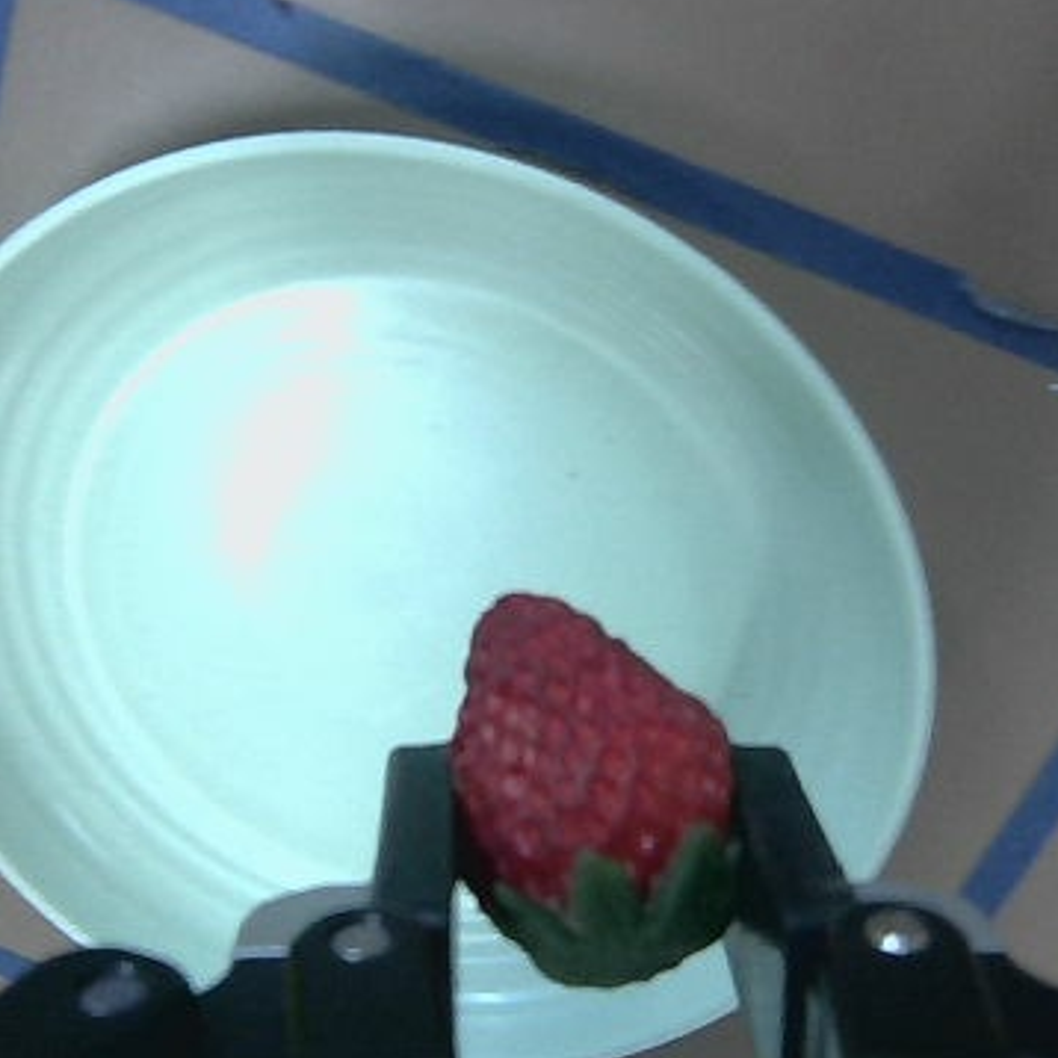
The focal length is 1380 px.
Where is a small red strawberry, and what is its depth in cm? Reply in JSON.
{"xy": [592, 769], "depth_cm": 13.4}
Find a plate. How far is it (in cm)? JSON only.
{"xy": [297, 394], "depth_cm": 25.2}
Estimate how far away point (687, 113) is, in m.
0.23
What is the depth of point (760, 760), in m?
0.15
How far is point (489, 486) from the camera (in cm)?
25.6
